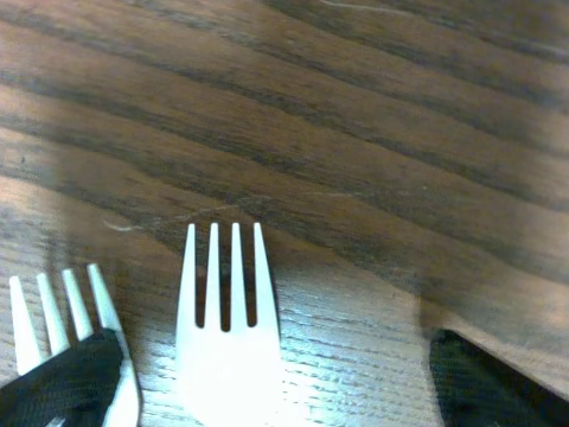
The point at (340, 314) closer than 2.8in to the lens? No
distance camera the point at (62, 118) 3.3in
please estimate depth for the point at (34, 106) 3.2in
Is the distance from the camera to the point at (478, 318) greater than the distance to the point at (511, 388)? Yes
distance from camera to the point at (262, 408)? 4.0in
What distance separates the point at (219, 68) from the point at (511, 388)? 3.2in
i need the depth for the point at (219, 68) 3.3in
